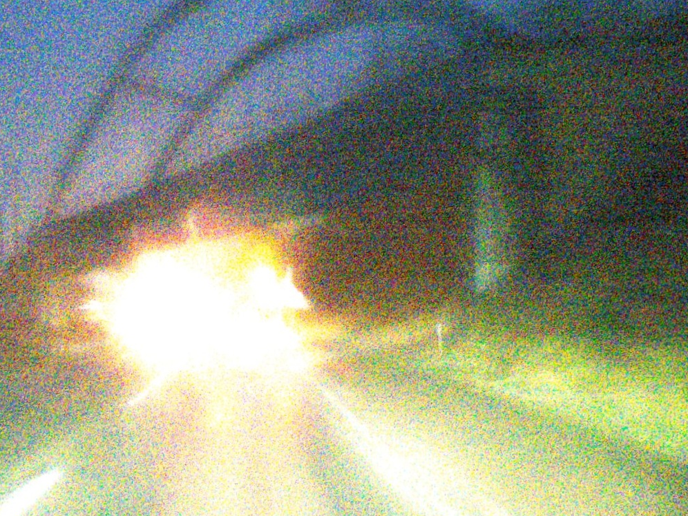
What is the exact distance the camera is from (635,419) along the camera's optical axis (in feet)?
44.3

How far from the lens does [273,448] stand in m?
12.7

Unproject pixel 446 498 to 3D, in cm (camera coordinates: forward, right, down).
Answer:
(928, 85, 191)

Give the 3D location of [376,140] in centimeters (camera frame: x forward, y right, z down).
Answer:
(3612, 104, -358)

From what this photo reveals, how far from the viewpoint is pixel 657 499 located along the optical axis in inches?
326

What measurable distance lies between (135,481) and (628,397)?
7.18 meters

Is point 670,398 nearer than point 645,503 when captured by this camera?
No

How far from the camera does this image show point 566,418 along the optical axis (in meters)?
14.8

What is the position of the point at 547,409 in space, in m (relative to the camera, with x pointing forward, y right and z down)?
(16.08, 2.90, 2.07)

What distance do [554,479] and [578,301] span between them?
32.0 ft

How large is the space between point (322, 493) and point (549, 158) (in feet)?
71.0

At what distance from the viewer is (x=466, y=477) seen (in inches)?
393

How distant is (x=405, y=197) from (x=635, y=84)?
23.9 metres

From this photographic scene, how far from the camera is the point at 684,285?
1480cm

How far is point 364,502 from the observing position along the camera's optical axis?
364 inches

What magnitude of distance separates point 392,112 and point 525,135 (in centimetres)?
497

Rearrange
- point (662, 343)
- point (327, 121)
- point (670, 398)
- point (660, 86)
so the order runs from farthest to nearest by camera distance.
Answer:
point (327, 121), point (660, 86), point (662, 343), point (670, 398)

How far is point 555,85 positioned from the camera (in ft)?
96.9

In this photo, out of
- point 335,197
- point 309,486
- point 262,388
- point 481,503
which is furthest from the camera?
point 335,197

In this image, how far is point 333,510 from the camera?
29.0ft

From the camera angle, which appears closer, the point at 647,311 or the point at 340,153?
the point at 647,311

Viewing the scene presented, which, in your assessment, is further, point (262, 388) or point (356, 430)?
point (262, 388)

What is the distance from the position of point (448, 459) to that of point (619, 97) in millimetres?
18821
